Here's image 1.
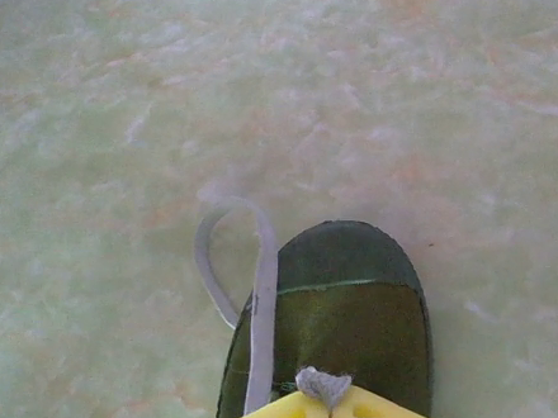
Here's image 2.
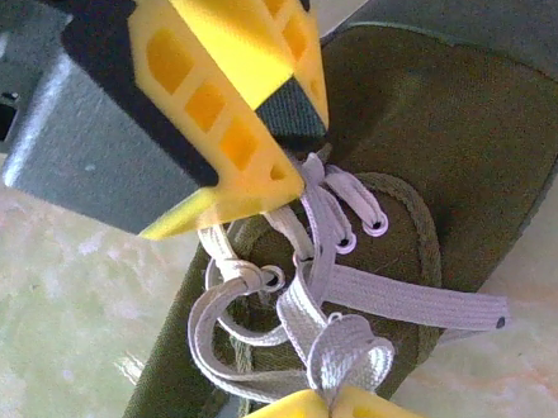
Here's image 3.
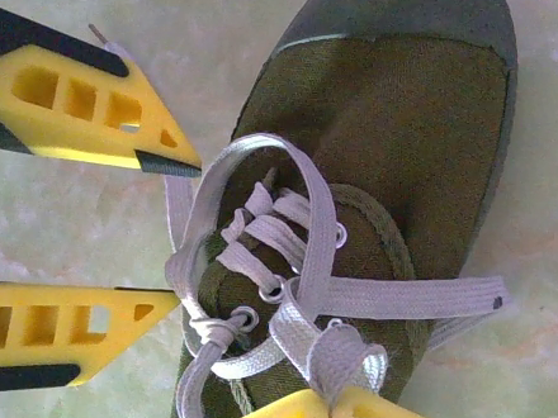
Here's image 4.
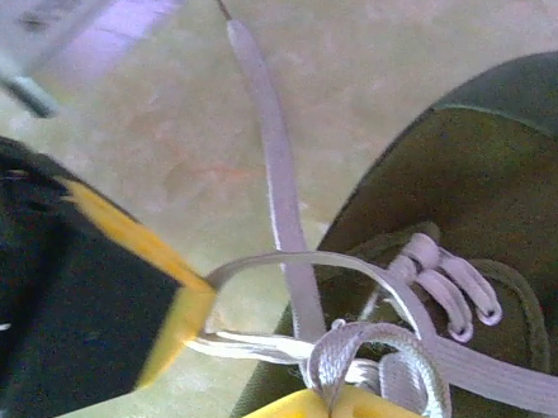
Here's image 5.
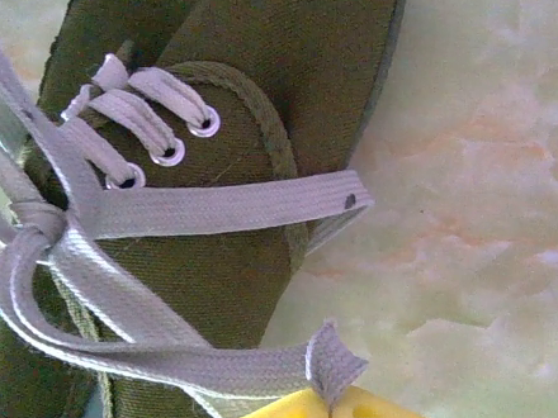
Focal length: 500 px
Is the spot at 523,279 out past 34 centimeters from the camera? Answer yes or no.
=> No
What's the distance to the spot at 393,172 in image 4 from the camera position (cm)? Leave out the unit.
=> 18.5
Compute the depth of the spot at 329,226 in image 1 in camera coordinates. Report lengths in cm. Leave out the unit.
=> 25.5
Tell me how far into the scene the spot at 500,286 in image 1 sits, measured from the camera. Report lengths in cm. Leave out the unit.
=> 24.6
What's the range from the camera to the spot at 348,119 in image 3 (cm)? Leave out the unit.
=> 16.0
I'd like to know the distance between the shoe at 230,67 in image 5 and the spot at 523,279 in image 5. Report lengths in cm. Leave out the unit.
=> 11.2
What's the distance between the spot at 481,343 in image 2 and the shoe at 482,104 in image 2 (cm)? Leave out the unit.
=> 8.8
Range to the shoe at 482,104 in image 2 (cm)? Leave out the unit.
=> 15.1
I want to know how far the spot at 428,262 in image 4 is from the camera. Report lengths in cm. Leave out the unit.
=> 14.6
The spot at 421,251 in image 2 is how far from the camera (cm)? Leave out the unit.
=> 14.4
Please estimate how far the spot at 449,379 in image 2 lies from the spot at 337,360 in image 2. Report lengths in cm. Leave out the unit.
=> 11.2
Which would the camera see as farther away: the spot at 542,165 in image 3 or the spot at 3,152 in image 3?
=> spot at 3,152 in image 3
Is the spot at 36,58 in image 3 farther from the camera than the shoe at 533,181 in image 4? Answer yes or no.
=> No
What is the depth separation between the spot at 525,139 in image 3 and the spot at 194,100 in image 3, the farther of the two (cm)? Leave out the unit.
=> 7.7
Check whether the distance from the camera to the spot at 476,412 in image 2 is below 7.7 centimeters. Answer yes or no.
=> No
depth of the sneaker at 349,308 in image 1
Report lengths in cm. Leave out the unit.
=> 22.8
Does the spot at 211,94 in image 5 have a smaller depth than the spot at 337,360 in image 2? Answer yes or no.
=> No
